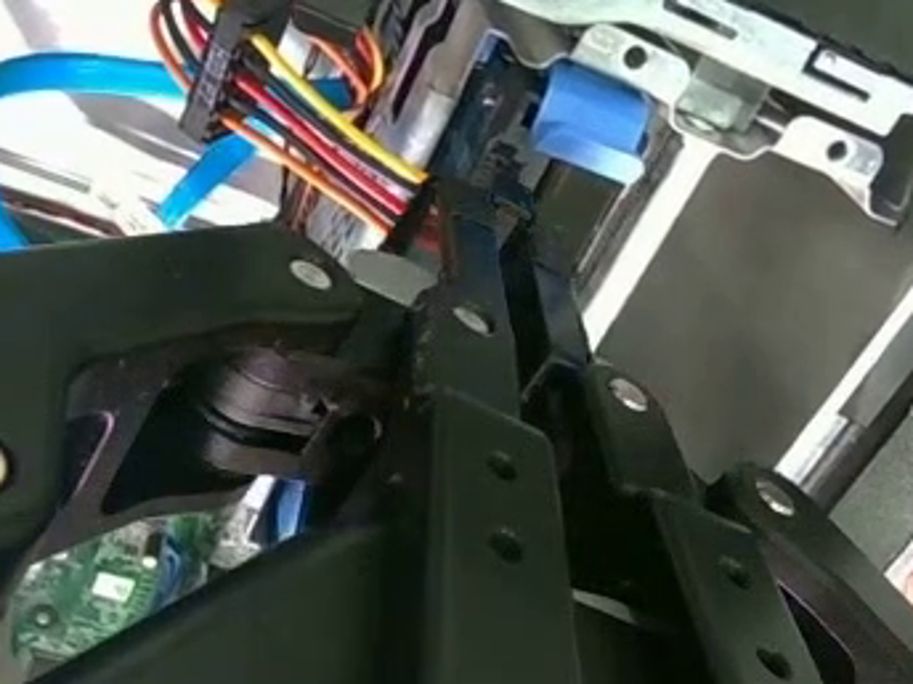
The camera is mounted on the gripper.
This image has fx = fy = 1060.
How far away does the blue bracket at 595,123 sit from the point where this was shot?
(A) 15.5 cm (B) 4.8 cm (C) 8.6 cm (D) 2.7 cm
A
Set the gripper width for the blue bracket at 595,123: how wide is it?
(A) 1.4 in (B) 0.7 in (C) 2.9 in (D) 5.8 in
B
